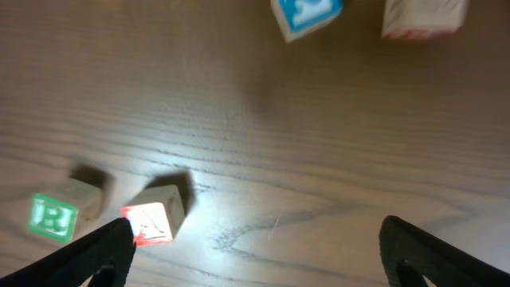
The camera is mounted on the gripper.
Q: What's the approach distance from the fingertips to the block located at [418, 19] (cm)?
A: About 8.3 cm.
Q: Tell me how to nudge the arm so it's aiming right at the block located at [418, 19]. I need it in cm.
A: That's 9.0 cm to the right and 7.4 cm up.
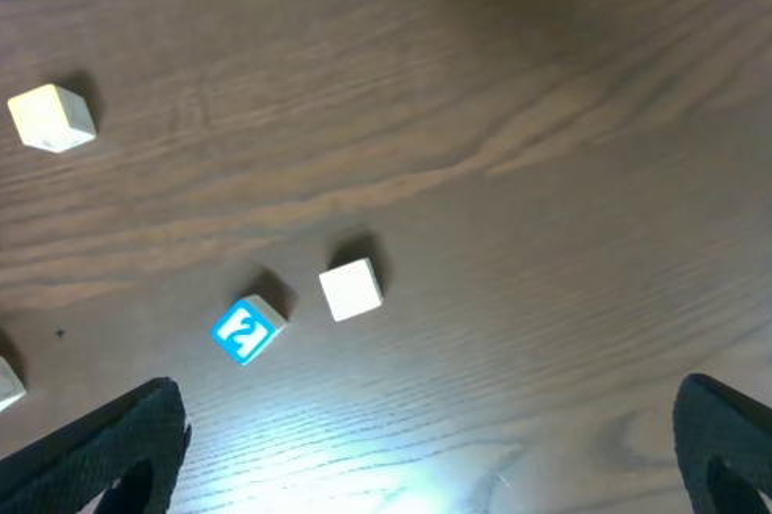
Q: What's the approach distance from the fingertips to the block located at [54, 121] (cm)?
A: About 23.3 cm.
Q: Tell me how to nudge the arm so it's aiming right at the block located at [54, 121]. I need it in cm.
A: That's 22.5 cm to the left and 0.3 cm up.
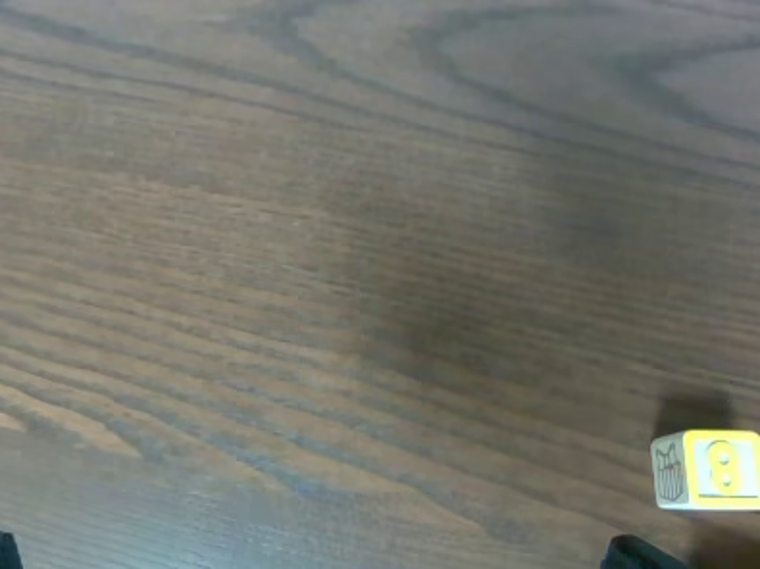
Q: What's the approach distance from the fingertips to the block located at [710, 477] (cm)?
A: About 12.4 cm.
